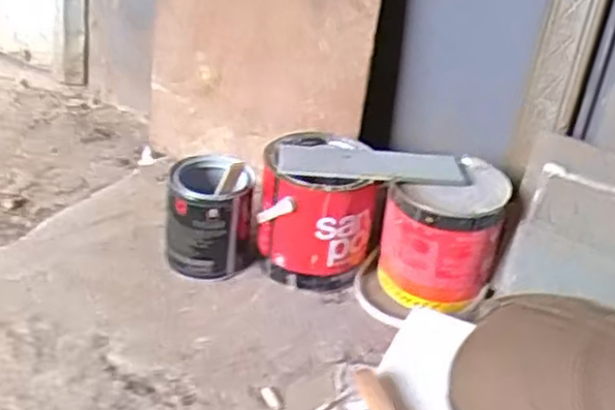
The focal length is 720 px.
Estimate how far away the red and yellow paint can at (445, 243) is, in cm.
96.5
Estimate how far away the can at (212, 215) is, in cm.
95.1
